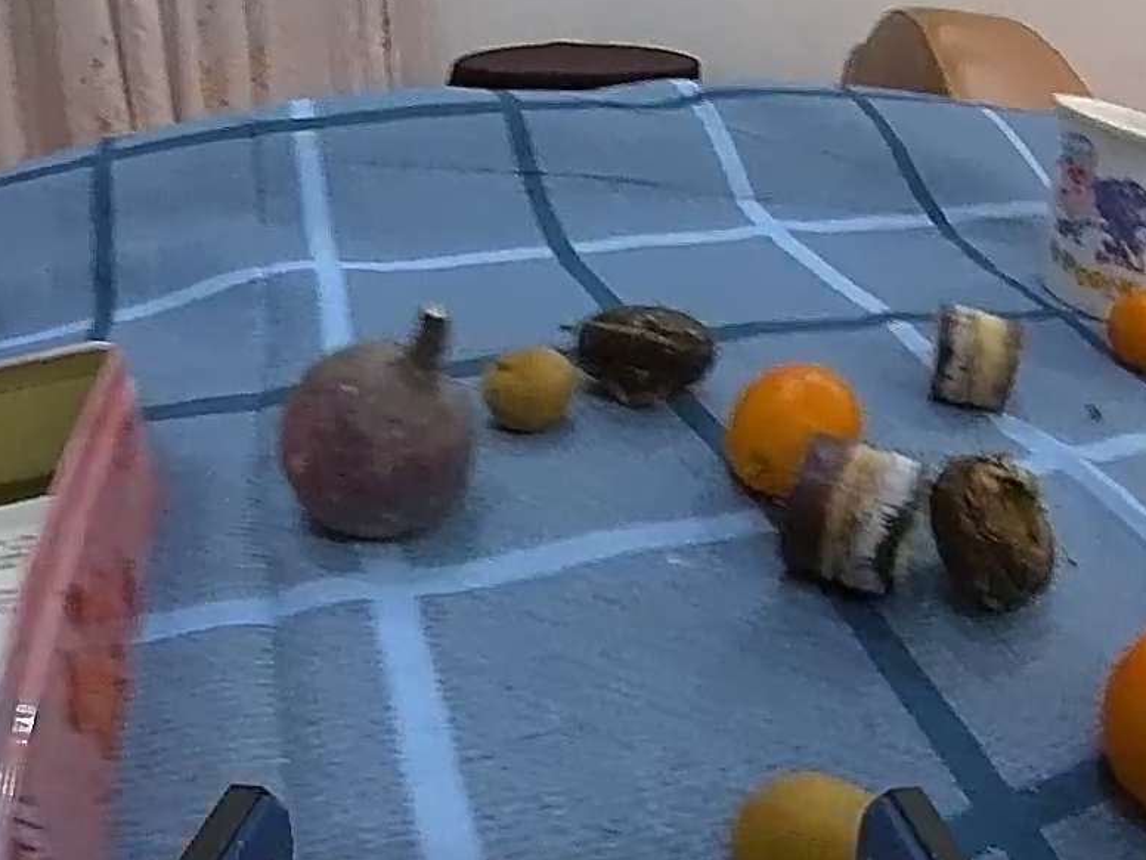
Can you tell how far the yellow-brown round fruit at (793, 831) is from the camera?
(A) 7.6 cm (B) 4.2 cm (C) 13.9 cm (D) 2.3 cm
-> (C)
What's the 3D distance the white printed mug at (1137, 183) to the yellow-brown round fruit at (793, 831)?
(A) 17.3 cm (B) 69.7 cm (C) 34.8 cm (D) 139.8 cm
-> (C)
Do you know how wide the purple fruit at (375, 424) is?
(A) 4.7 cm (B) 2.5 cm (C) 8.7 cm
-> (A)
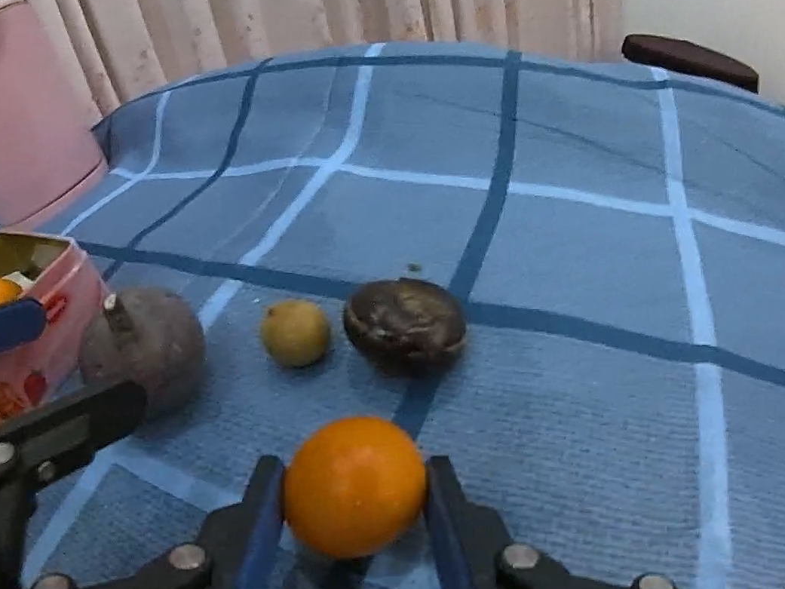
Can you tell how far the tall pink cylinder container at (10, 105) is from the camera?
(A) 28.4 cm (B) 14.0 cm
-> (A)
What's the 3D distance the dark round fruit at (408, 326) to the tall pink cylinder container at (10, 105)?
(A) 41.2 cm (B) 19.4 cm
-> (A)
Do you know how wide the dark round fruit at (408, 326) is?
(A) 3.9 cm (B) 7.0 cm
-> (A)
